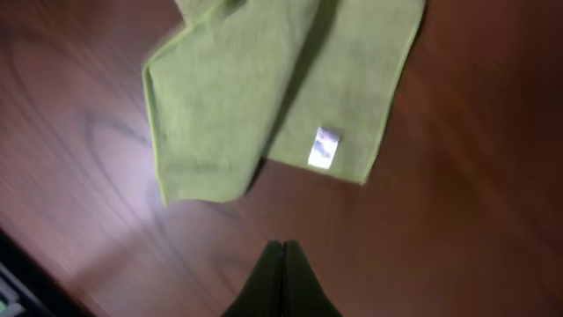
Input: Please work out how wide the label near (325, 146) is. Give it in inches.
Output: Approx. 0.8 inches
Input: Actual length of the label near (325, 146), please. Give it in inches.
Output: Approx. 1.5 inches
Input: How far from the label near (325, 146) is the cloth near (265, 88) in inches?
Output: Approx. 3.0 inches
